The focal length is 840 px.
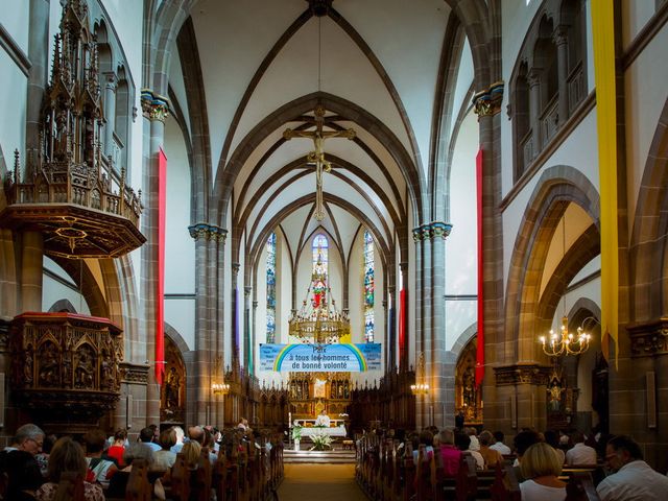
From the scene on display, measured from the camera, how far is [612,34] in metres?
10.2

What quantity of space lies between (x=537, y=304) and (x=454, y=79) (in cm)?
971

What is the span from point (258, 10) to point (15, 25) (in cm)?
1290

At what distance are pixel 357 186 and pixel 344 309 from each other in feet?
28.9

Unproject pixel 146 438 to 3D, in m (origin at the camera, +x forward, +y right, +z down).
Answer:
(9.90, -2.20, 2.22)

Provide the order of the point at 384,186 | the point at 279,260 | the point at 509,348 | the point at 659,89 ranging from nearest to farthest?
the point at 659,89 < the point at 509,348 < the point at 384,186 < the point at 279,260

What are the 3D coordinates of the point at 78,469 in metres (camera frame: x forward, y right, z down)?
(5.05, -1.53, 1.31)

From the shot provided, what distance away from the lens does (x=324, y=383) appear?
129 feet

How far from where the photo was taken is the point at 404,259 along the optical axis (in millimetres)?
29953

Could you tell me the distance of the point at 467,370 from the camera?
85.4ft

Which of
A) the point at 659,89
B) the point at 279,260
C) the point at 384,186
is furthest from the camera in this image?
the point at 279,260

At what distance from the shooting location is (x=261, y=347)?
32250 millimetres

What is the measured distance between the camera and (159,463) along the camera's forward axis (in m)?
7.56

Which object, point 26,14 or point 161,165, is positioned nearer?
point 26,14

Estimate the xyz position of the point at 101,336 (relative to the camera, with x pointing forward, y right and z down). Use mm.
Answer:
(10445, -2883, 1069)

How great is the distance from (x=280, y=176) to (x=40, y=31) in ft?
71.2

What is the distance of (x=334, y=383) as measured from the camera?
39.7 metres

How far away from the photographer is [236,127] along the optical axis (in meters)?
25.1

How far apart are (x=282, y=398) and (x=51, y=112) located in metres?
30.1

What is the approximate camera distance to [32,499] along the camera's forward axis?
5.33 m

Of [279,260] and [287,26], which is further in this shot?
[279,260]

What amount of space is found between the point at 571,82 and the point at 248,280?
79.0 feet

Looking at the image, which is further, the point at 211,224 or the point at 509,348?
the point at 211,224
